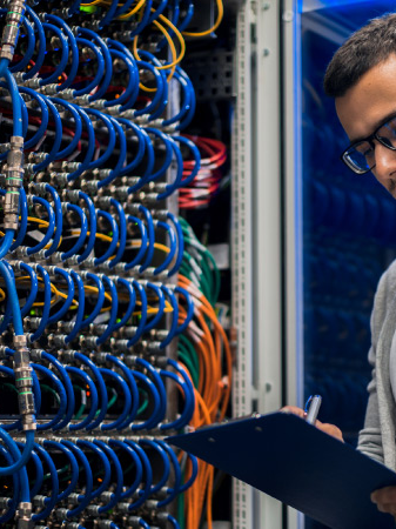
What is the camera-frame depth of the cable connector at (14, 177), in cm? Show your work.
Edges: (18, 136), (9, 229)
Actual size across the view ≈ 20.8 cm
Size in pixels = sqrt((18 - 9)^2 + (229 - 136)^2) = 93 px
Focal length ≈ 920 px
Distance from the camera = focal length * actual size / size in pixels = 920 * 20.8 / 93 = 205.8 cm
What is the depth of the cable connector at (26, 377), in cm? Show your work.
Edges: (18, 334), (31, 431)
Actual size across the view ≈ 21.5 cm
Size in pixels = sqrt((31 - 18)^2 + (431 - 334)^2) = 98 px
Distance from the camera = focal length * actual size / size in pixels = 920 * 21.5 / 98 = 201.8 cm
